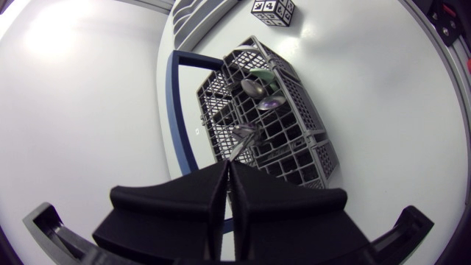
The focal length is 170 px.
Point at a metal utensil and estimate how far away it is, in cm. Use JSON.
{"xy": [272, 101], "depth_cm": 17.5}
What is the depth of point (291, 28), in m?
0.288
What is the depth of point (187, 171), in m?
0.132
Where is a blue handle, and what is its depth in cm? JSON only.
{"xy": [182, 58], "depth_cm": 19.7}
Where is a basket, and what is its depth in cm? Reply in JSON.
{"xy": [295, 155], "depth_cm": 16.4}
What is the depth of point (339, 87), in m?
0.227
